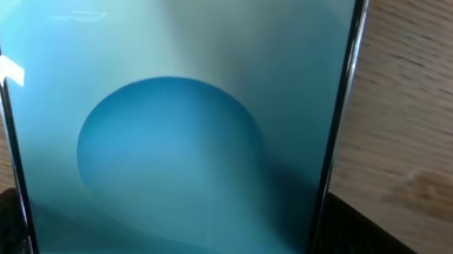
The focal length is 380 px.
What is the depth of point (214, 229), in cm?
8.8
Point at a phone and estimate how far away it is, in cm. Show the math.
Position in the image: (173, 40)
Opposite edges: (1, 110), (341, 110)
Size in the image = 341 - 1 = 340 px
Physical size ≈ 6.9 cm
Depth = focal length * physical size / size in the image = 380 * 6.9 / 340 = 7.7 cm
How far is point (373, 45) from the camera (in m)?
0.12
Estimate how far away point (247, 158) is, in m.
0.08
